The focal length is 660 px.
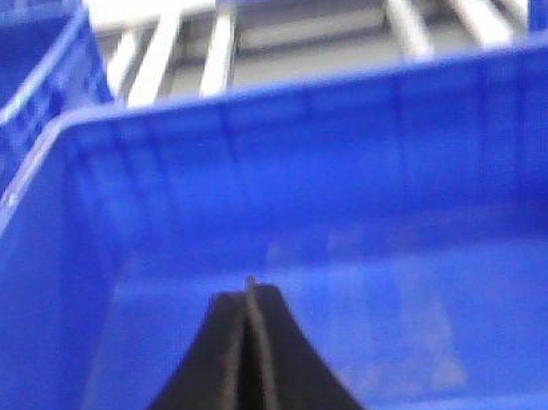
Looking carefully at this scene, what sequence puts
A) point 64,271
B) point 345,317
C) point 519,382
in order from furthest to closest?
1. point 345,317
2. point 64,271
3. point 519,382

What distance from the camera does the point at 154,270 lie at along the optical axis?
609 mm

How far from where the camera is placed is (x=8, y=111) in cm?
58.0

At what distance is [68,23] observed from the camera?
0.822 m

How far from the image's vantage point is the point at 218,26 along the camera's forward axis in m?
1.152

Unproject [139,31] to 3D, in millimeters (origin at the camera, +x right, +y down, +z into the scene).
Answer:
(-246, -319, 1179)

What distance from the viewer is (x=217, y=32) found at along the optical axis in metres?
1.134

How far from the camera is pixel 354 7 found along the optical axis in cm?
116.3

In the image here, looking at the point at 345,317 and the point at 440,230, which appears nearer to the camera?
the point at 345,317

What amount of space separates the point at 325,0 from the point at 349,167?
0.678 meters

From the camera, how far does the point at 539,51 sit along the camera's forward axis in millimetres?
506

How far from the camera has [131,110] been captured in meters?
0.536

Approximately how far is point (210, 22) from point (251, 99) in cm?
70.3

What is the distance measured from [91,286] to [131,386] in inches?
3.62

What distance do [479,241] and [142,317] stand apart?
0.962 feet

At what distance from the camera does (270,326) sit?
9.8 centimetres

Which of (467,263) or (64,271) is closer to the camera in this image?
(64,271)

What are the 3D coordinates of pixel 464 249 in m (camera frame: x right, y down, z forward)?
(0.159, 0.036, 0.570)

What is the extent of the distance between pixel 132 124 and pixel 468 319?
30.5cm

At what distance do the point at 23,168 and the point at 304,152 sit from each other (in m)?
0.226

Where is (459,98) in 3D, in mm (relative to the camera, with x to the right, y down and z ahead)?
(146, -85, 526)

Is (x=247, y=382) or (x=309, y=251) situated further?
(x=309, y=251)

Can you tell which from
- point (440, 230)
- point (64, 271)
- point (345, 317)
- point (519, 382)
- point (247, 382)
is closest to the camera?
point (247, 382)
